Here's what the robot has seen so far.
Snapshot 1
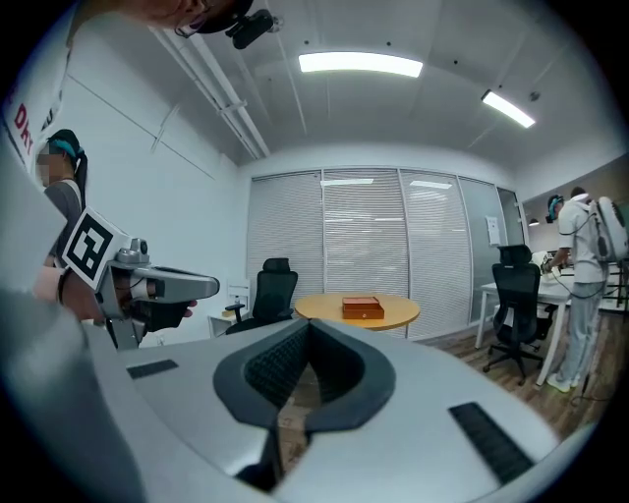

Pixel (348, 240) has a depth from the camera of 1.83 m.
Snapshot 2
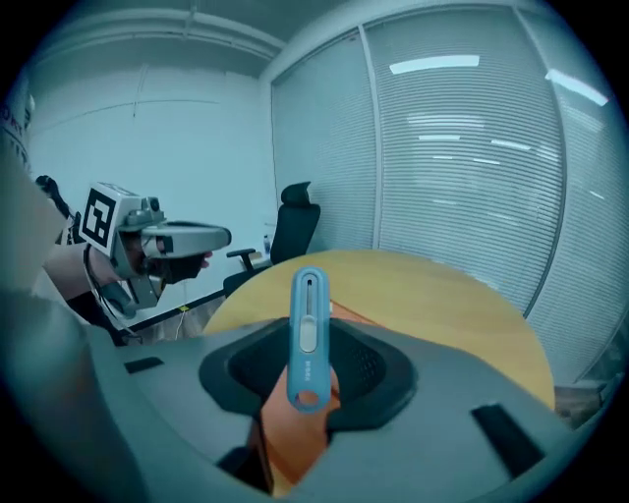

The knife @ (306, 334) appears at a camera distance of 0.10 m.
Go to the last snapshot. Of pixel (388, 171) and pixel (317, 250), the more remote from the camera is pixel (317, 250).
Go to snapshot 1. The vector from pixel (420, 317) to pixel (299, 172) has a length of 2.58 m.
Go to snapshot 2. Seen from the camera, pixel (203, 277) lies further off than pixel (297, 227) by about 0.31 m.
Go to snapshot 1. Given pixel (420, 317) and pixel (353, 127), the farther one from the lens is pixel (353, 127).
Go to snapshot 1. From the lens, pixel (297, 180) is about 1.99 m away.
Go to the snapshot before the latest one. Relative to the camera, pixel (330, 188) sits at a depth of 1.92 m.
